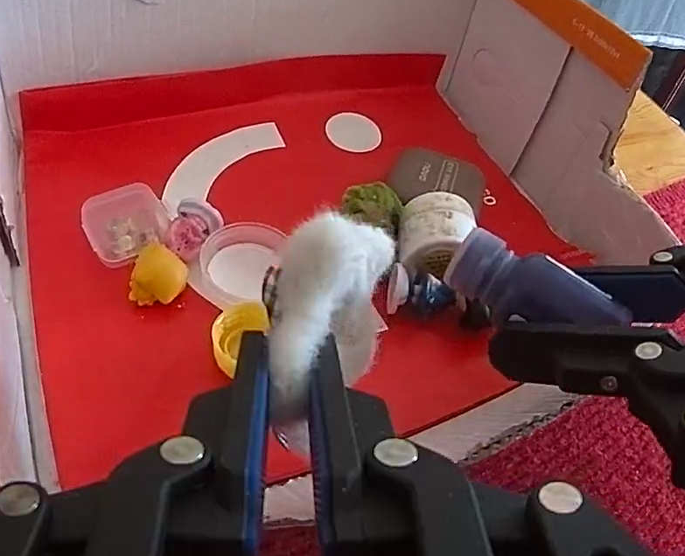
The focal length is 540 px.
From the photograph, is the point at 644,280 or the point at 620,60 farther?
the point at 620,60

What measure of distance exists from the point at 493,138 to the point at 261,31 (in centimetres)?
15.5

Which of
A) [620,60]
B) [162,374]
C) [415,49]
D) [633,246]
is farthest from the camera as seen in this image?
[415,49]

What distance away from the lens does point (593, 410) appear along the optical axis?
22.2 centimetres

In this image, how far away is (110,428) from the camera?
165 millimetres

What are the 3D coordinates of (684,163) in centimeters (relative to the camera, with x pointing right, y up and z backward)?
(31.0, 9.1, -40.3)

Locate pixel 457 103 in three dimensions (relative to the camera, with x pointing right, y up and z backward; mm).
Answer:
(78, 114, -338)

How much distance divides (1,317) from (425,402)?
0.509 feet

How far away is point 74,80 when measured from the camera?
0.231 meters

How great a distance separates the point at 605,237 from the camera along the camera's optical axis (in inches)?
10.12

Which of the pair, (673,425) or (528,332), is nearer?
(673,425)

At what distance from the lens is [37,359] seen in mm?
172

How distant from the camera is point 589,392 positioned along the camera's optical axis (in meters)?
0.132

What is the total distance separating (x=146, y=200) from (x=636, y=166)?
0.359 metres

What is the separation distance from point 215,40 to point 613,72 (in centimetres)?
20.4

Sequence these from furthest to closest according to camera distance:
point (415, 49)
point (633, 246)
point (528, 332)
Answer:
point (415, 49) > point (633, 246) > point (528, 332)

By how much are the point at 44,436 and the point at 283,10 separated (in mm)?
232

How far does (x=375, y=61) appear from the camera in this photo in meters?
0.306

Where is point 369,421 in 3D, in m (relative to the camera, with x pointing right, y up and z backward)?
(0.005, -0.026, -0.094)

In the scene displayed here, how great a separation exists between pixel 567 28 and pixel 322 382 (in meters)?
0.235

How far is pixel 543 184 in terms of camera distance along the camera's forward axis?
0.956 feet

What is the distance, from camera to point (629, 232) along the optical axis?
243mm
